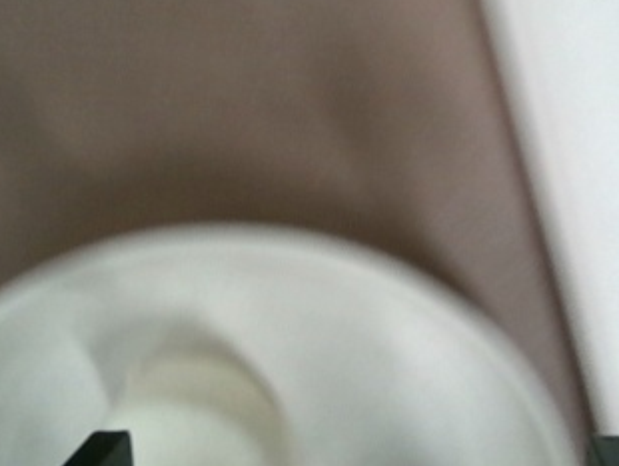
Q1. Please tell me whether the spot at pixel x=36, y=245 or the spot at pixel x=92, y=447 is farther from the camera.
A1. The spot at pixel x=36, y=245

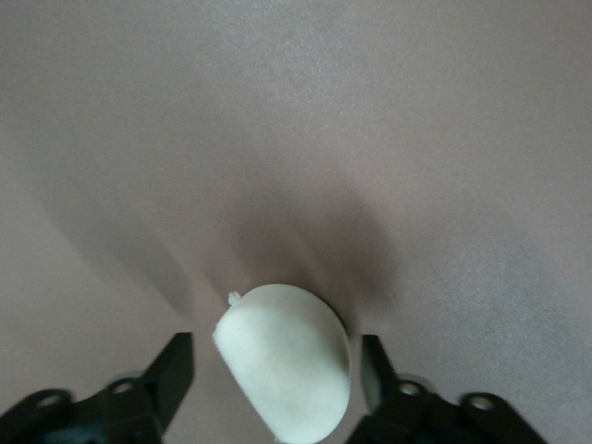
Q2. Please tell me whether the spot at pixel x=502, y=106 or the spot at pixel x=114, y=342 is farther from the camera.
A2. The spot at pixel x=114, y=342

